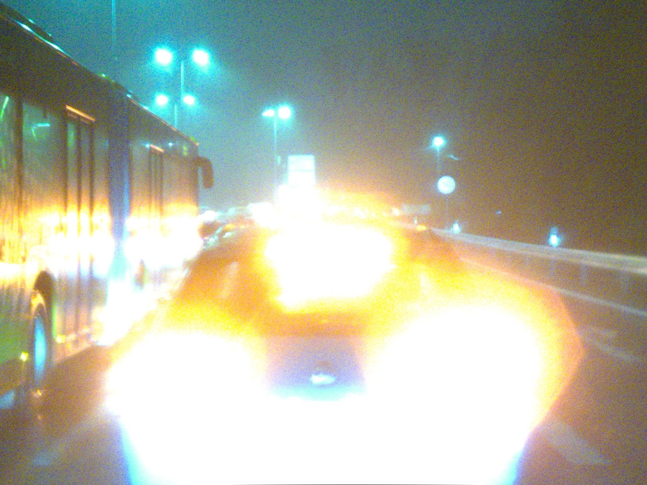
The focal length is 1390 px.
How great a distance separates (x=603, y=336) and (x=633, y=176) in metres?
33.1

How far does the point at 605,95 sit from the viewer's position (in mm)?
39730

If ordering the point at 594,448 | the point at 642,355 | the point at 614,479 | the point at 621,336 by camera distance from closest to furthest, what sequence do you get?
1. the point at 614,479
2. the point at 594,448
3. the point at 642,355
4. the point at 621,336

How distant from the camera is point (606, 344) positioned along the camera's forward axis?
55.0 ft

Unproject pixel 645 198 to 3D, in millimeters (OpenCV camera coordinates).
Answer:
(10770, -1453, 46152)

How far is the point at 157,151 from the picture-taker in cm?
1662

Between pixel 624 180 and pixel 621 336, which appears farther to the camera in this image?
pixel 624 180

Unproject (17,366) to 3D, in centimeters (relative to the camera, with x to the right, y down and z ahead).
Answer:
(-203, 82, 921)

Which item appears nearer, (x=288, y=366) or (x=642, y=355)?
(x=288, y=366)

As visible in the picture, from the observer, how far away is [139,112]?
15.1m

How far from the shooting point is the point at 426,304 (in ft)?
17.8

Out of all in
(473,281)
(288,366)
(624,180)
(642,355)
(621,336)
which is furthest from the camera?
(624,180)

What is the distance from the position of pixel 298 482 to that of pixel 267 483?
12cm

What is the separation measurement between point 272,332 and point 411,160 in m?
0.89

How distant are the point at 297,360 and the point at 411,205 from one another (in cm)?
76

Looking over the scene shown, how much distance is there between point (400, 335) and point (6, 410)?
5048mm

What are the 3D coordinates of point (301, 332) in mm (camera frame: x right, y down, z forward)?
(-87, 355, 5478)

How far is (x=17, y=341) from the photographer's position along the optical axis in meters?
9.15

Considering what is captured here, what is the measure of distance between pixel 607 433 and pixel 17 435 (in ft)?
13.6

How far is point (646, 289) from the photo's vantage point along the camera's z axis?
27789mm

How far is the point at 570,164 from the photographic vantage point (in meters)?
61.2

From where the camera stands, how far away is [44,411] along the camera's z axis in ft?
33.9

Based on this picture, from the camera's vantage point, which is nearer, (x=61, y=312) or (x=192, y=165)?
(x=61, y=312)
